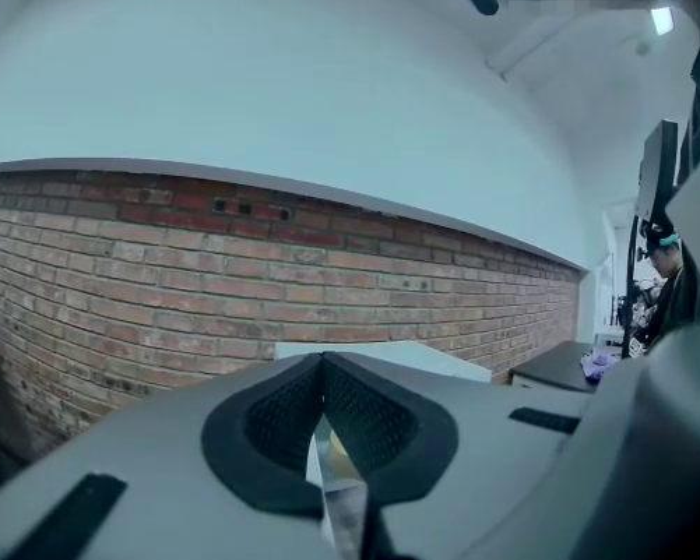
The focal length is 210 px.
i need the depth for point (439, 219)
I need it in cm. 72.8
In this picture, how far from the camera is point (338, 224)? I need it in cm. 66.9
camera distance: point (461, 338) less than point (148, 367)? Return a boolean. False
